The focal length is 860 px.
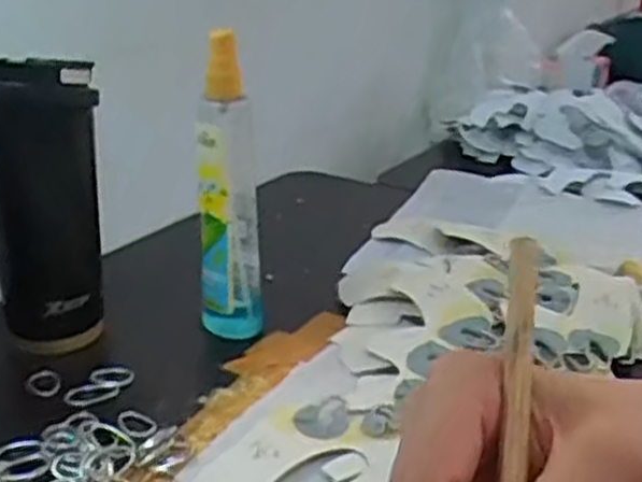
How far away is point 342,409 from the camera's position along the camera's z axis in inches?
20.65

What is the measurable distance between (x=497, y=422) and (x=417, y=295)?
0.377m

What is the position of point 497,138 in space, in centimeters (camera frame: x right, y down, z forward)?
(22.1, -12.9, 108.0)

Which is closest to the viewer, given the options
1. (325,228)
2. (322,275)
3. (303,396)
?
(303,396)

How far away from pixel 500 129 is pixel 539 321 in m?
0.500

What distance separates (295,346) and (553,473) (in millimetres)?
390

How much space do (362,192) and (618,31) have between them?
921 mm

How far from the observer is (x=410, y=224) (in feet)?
2.687

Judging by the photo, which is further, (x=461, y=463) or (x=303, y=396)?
(x=303, y=396)

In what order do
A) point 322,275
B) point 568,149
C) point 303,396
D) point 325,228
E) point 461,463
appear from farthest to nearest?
point 568,149
point 325,228
point 322,275
point 303,396
point 461,463

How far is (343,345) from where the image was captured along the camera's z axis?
1.987 ft

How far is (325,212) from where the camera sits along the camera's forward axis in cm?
89.7

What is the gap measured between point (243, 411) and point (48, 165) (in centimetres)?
20.1

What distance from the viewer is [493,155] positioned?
1077 mm

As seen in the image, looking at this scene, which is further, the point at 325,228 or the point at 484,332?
the point at 325,228

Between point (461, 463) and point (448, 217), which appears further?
point (448, 217)

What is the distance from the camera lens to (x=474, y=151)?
1082 millimetres

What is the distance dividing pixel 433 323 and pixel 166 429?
204mm

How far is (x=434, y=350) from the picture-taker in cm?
56.5

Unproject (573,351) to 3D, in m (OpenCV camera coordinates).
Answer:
(0.173, 0.076, 0.592)

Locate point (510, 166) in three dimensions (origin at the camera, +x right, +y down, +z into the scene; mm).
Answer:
(230, -91, 1049)

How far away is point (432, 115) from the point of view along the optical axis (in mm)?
1206

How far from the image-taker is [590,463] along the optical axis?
0.768 ft
